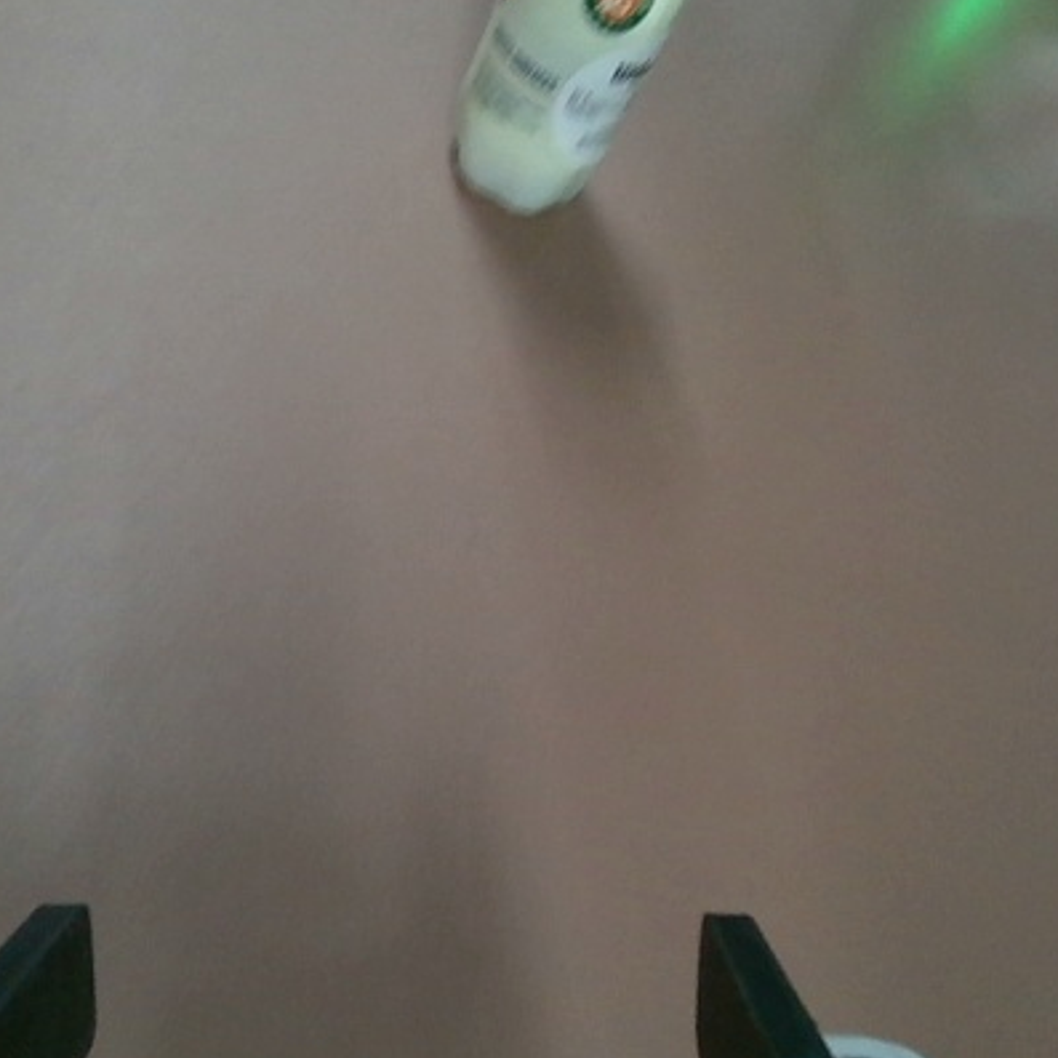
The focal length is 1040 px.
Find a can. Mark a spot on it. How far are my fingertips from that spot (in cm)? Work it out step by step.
Where the fingertips would meet: at (399, 972), depth ~ 16.4 cm
Can: at (576, 67), depth ~ 43.4 cm
Forward = object depth - fingertip depth = 43.4 - 16.4 = 27.0 cm
Right of the fingertips ~ 5.8 cm
Down from the fingertips ~ -27.9 cm
Distance = sqrt(forward**2 + right**2 + down**2) = sqrt(27.0**2 + 5.8**2 + (-27.9)**2) = 39.3 cm
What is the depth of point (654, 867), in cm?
37.3
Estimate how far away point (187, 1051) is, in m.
0.298
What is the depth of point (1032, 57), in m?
0.791
